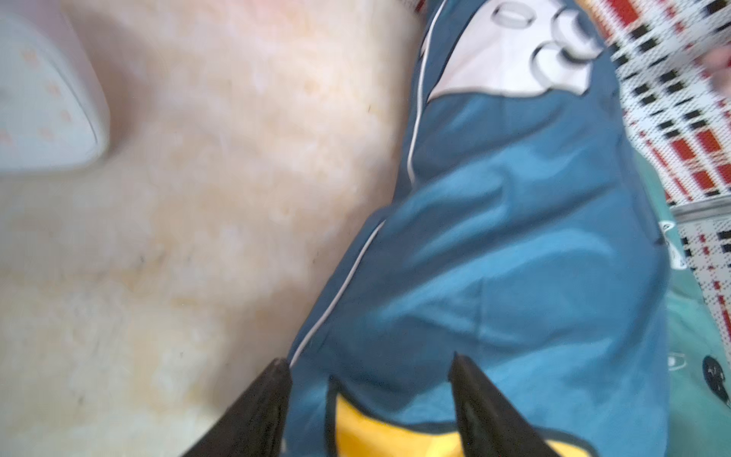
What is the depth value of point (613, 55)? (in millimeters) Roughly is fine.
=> 433
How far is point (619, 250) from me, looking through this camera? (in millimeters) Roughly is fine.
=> 175
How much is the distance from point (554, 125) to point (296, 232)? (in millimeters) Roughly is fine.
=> 217
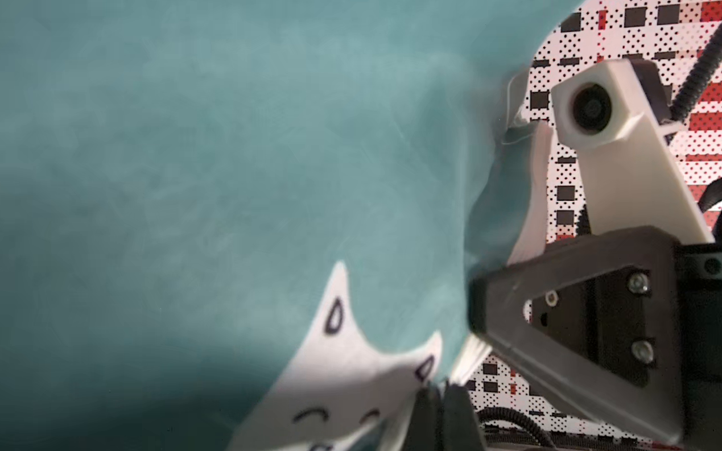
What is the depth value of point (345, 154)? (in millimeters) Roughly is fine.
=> 64
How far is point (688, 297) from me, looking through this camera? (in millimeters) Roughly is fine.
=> 120
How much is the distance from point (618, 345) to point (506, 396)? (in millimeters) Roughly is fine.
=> 504
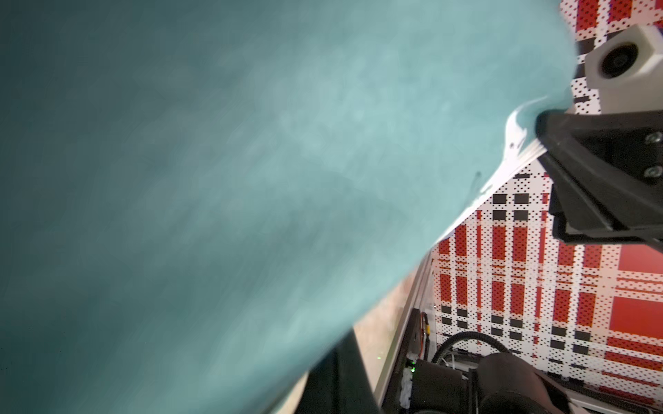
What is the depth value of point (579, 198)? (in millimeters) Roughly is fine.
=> 142
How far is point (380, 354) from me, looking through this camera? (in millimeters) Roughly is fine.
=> 235
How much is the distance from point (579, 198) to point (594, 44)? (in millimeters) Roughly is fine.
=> 378
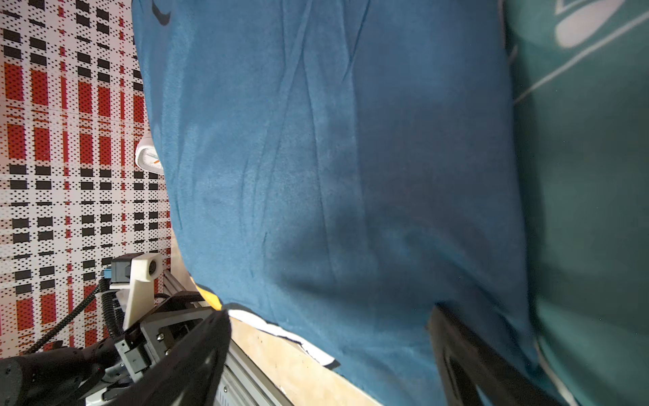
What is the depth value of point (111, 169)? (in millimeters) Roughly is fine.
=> 596
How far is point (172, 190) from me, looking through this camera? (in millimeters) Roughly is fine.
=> 169
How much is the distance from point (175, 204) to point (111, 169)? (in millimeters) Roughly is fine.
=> 623
